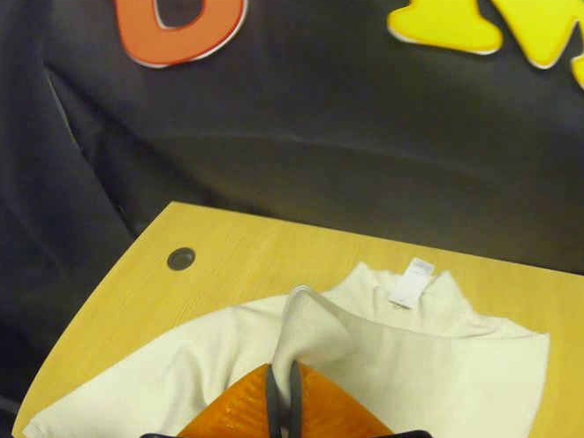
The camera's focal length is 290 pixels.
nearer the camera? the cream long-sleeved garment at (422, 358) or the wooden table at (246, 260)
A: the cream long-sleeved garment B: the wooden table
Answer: A
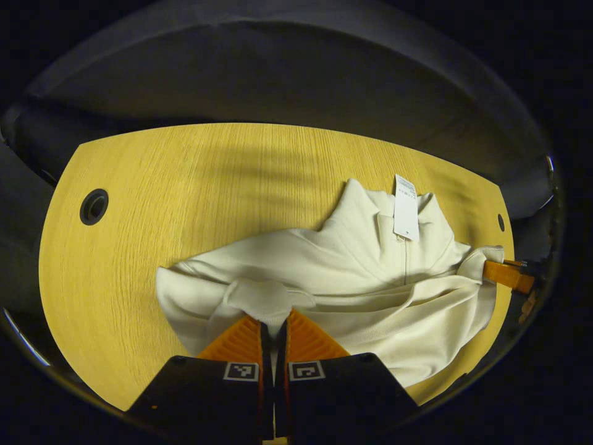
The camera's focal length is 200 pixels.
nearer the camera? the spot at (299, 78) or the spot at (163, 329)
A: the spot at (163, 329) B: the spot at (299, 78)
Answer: A
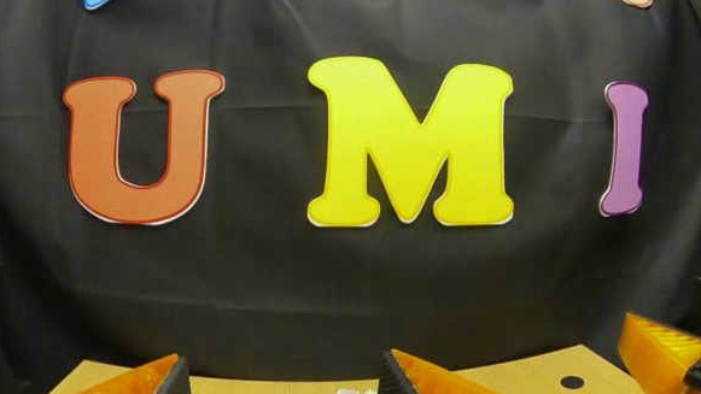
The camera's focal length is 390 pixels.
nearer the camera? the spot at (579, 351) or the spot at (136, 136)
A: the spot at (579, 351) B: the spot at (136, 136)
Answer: B
